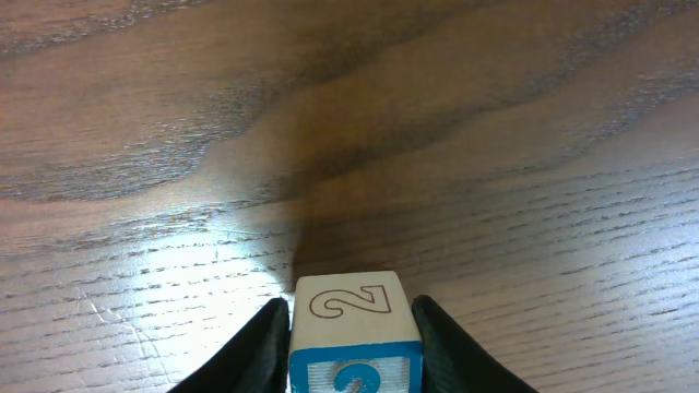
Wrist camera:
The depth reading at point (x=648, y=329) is 4.7 inches.
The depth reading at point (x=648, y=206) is 4.2 inches.
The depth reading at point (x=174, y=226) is 3.8 inches.
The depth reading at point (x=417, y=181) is 3.9 inches.
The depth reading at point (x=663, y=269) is 4.4 inches.
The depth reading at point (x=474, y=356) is 2.6 inches.
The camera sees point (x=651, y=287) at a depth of 4.5 inches.
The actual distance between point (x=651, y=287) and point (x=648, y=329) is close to 0.6 inches.
